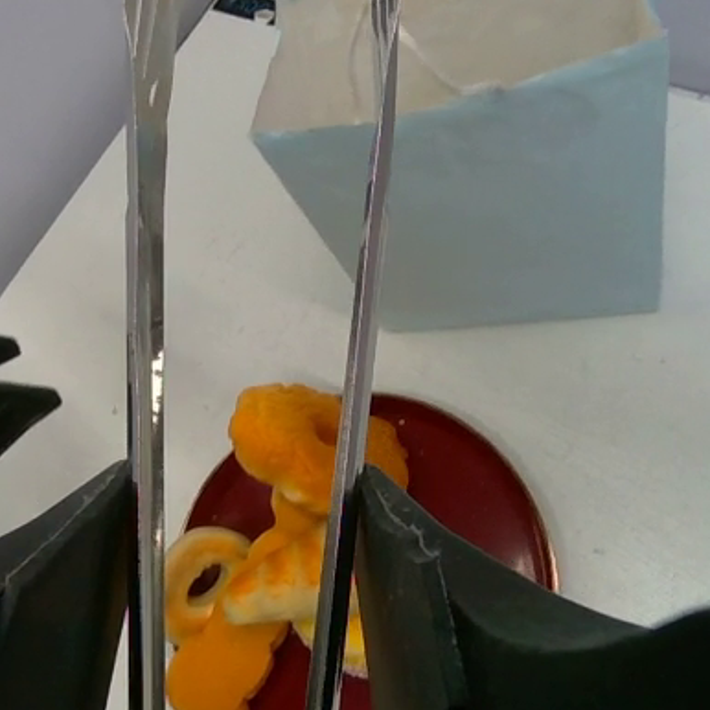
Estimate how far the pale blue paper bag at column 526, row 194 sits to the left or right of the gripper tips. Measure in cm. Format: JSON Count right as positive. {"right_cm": 14.4}
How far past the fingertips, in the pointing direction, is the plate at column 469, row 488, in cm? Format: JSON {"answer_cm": 21.1}
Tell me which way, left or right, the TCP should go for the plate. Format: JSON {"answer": "right"}
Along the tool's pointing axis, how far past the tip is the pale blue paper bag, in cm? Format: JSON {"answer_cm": 25.8}
